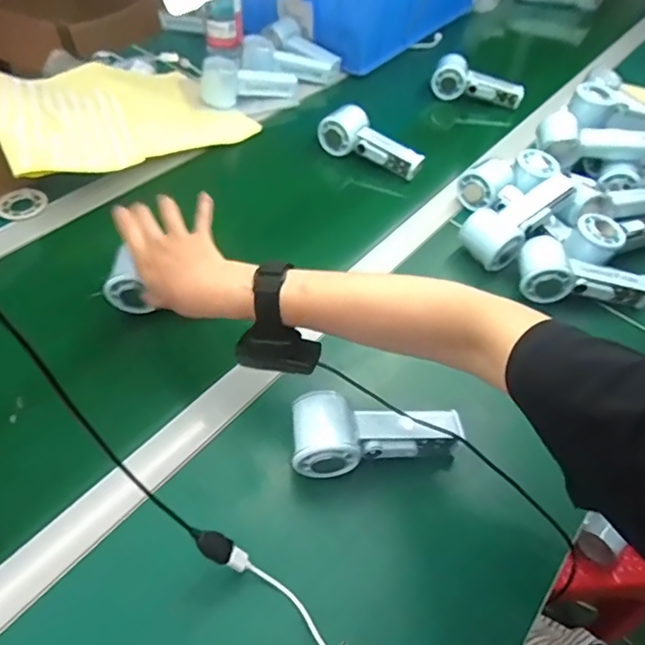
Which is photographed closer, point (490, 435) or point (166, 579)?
point (166, 579)

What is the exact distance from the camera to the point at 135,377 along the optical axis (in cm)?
62.2

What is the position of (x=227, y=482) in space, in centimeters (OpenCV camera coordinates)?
(-8.5, 14.3, 47.0)

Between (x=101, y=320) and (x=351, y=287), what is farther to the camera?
(x=101, y=320)

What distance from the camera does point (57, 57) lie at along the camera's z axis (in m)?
0.791

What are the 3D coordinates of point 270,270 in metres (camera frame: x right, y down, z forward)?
(-0.043, -0.043, 0.430)

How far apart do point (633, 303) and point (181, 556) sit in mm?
567

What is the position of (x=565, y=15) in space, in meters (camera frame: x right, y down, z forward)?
(0.643, -0.812, 1.392)

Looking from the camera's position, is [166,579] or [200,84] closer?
[166,579]

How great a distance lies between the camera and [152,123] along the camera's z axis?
0.740 metres

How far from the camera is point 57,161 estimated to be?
620mm

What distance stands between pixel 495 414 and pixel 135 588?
34.6cm

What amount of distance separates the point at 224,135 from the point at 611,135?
1.786 feet

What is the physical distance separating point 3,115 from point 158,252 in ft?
1.213

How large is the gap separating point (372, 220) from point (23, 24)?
1.978 metres

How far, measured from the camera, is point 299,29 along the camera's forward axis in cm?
97.7

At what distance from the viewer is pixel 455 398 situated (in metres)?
0.518

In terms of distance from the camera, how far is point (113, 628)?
0.400 metres

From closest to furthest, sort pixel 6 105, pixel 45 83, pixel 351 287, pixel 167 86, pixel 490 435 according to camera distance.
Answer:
pixel 351 287 < pixel 490 435 < pixel 6 105 < pixel 45 83 < pixel 167 86

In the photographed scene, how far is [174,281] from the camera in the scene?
0.449 metres

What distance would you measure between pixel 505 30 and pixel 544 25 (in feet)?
0.412

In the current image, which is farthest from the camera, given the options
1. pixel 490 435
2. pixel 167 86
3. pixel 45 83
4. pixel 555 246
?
pixel 167 86

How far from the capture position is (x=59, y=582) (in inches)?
15.64
